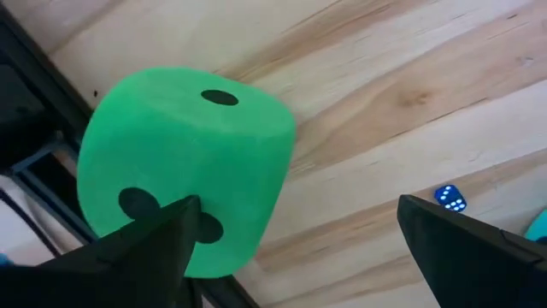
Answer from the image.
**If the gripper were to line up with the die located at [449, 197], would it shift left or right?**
For alignment with the die located at [449, 197], the direction of travel is right.

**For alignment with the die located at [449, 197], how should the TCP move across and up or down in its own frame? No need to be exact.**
Aligning the claw with the die located at [449, 197] in the end effector's frame takes 10 cm right and 3 cm down.

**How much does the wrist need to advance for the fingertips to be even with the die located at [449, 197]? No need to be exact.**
Depth-wise, along the approach, the die located at [449, 197] lies in front of the fingers by 6 cm.

